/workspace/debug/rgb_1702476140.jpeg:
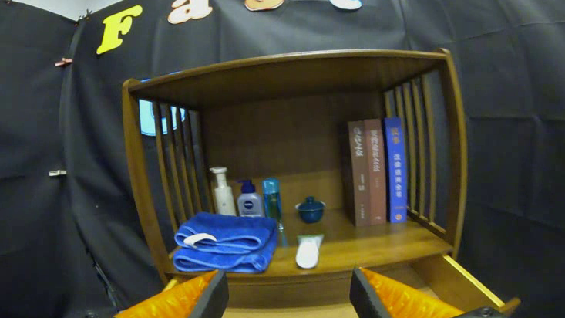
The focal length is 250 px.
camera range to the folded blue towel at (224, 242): 412 millimeters.
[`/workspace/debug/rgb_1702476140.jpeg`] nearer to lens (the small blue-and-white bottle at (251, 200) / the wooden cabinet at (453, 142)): The wooden cabinet.
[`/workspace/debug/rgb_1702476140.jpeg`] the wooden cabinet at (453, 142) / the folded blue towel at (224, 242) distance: 436 millimeters.
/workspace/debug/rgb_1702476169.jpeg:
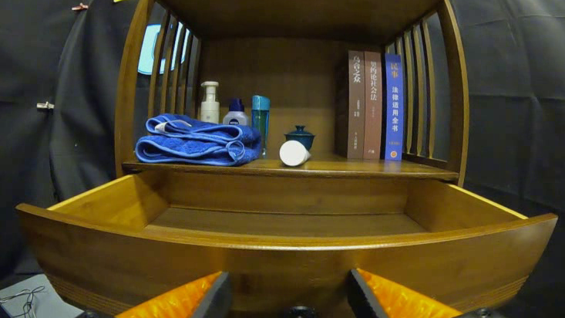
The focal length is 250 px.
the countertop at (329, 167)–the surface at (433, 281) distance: 244 millimeters.
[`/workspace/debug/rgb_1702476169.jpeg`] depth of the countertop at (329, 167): 361 millimeters.
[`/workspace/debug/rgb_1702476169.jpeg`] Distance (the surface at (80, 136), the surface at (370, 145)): 1227 millimeters.
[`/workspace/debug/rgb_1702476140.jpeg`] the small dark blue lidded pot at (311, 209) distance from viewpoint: 585 millimeters.
